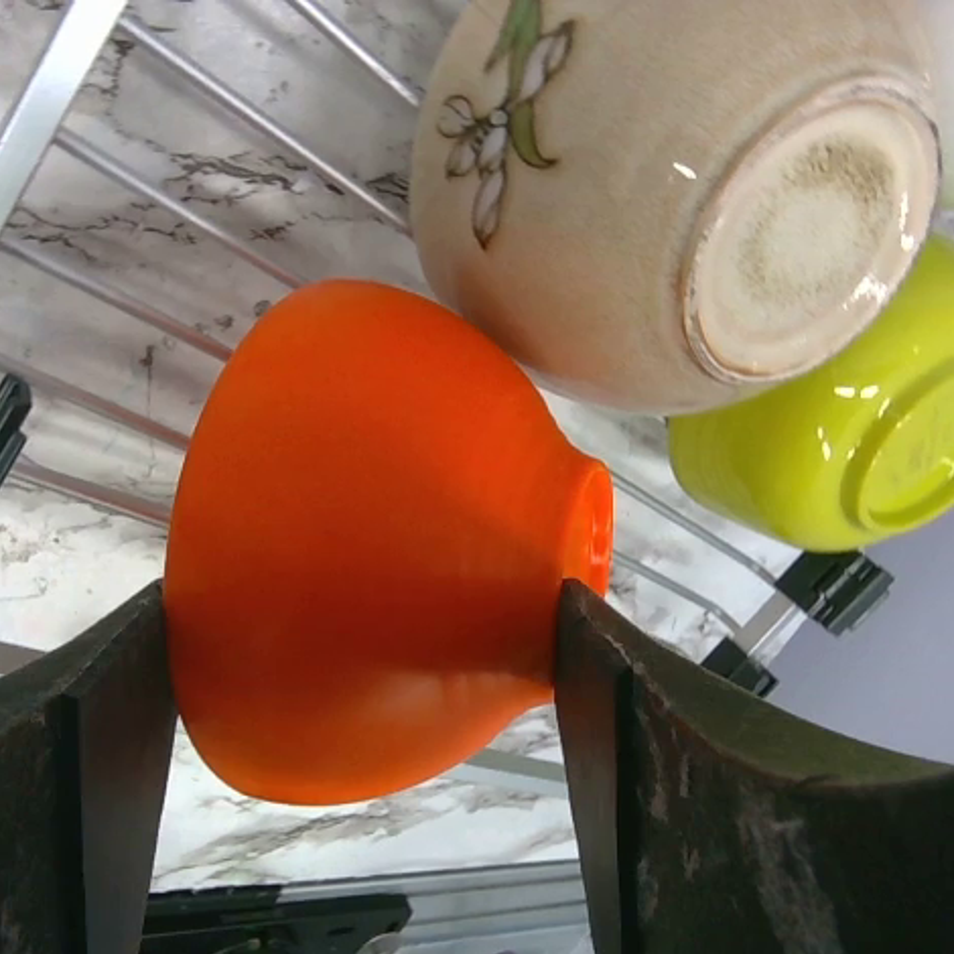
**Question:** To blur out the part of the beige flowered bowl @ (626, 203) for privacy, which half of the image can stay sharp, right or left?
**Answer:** left

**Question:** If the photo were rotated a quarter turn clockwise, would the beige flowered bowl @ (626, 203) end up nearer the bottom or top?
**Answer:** bottom

